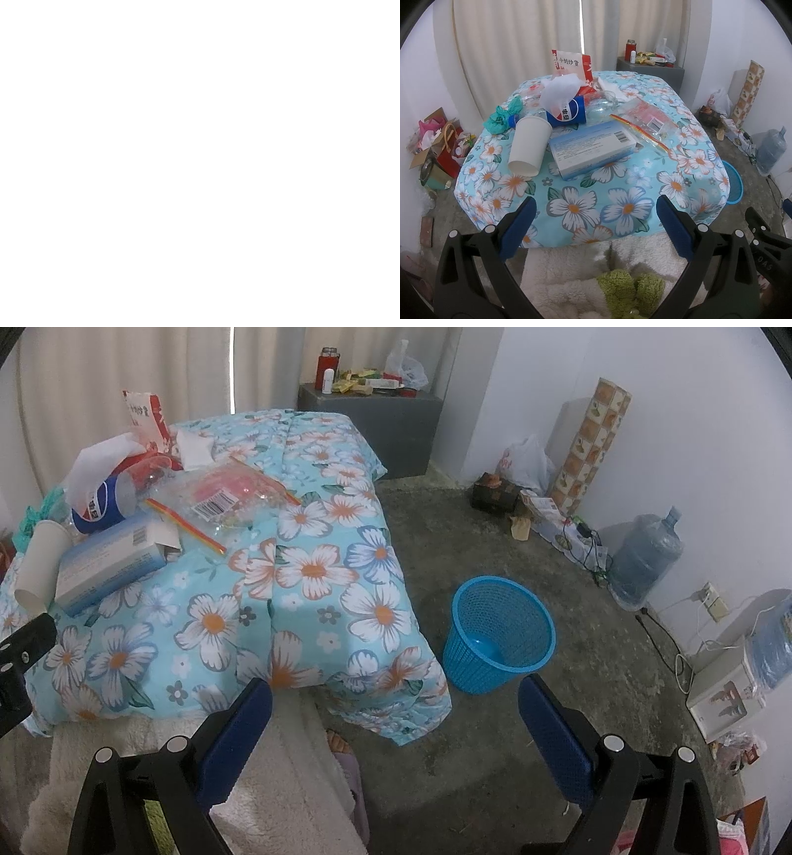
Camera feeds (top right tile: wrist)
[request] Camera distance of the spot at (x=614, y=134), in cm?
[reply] Its depth is about 25 centimetres.
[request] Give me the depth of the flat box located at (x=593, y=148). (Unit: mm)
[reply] About 233 millimetres.
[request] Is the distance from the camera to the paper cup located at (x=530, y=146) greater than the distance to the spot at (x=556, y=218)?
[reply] yes
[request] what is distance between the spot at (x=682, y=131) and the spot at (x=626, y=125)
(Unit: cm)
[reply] Approximately 16 centimetres.
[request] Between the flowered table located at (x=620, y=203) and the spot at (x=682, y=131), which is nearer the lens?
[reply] The flowered table located at (x=620, y=203) is closer to the camera.
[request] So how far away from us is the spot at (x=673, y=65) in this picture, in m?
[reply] Estimated at 1.03 metres.
